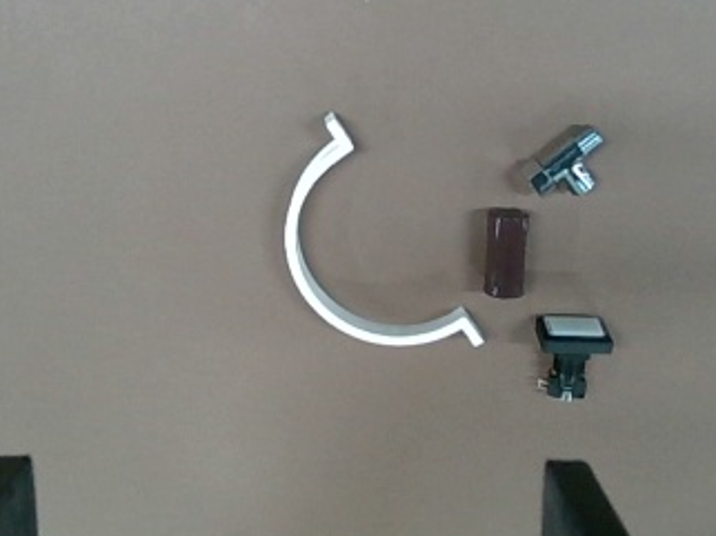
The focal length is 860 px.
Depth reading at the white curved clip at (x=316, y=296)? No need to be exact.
636 mm
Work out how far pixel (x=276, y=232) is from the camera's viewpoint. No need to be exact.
640 mm
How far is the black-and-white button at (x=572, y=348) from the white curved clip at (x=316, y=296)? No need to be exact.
188 mm
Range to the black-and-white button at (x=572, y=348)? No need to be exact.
630 mm
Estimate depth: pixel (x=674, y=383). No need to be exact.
674 mm
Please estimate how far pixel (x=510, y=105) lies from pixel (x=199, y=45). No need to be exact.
225 mm
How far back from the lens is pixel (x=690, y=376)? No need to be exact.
672 mm
